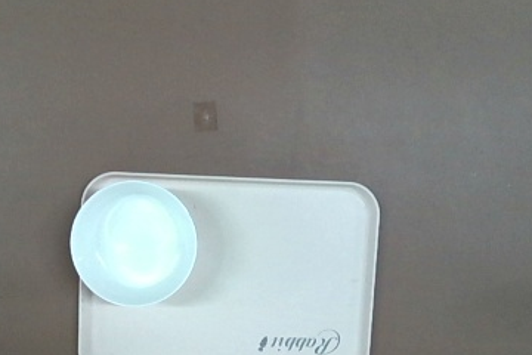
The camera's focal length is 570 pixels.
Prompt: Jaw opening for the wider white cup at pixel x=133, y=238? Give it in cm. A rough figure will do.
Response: Roughly 12 centimeters.

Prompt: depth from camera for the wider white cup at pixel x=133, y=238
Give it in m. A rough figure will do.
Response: I'd estimate 0.57 meters.

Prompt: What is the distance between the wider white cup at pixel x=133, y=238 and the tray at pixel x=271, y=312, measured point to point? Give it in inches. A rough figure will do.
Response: About 6 inches apart.

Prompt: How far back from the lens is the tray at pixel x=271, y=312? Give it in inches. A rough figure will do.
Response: It's about 24 inches away.

